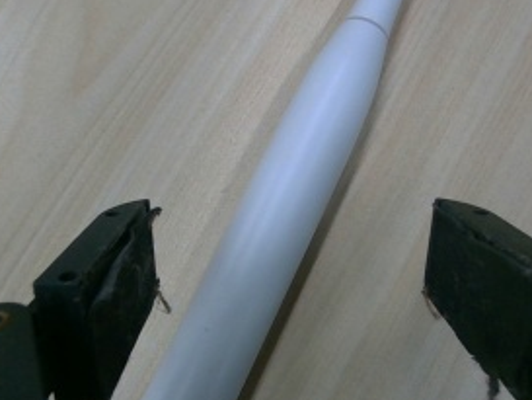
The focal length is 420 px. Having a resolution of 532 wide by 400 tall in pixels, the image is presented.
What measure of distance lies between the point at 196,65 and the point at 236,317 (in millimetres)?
92

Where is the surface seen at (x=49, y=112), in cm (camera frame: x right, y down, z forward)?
(-8.2, -3.3, 15.8)

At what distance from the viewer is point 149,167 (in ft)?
0.496

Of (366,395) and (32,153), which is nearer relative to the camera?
(366,395)

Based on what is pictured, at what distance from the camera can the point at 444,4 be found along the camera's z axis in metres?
0.152

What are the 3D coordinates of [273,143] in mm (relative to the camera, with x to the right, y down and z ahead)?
(2, -17, 129)

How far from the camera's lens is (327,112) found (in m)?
0.127

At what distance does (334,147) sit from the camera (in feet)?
0.421

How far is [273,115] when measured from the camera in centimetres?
15.0

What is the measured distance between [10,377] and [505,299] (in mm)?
76

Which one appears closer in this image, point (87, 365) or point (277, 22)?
point (87, 365)

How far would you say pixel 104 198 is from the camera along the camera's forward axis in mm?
151

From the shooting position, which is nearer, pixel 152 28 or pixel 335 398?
pixel 335 398

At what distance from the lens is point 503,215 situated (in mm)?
138

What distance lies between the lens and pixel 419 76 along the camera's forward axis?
5.83 inches

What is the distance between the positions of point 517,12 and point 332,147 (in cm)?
8.8

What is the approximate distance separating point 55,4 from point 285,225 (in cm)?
13.1
